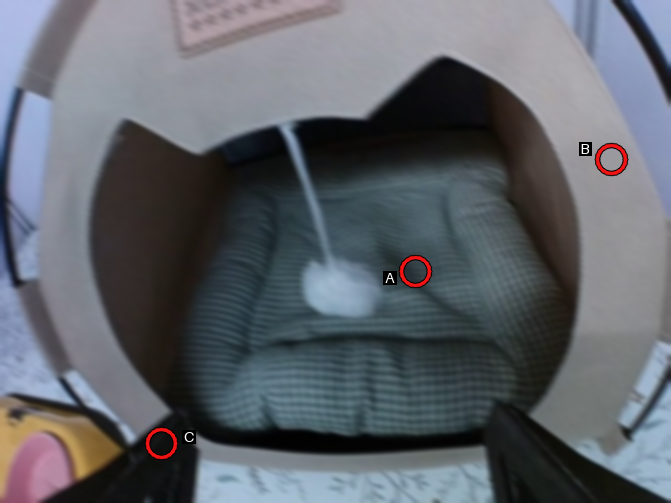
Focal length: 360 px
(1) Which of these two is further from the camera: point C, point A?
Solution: Point A.
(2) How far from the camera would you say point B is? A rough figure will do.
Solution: 10 centimetres.
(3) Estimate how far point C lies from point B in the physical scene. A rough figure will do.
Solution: 17 centimetres.
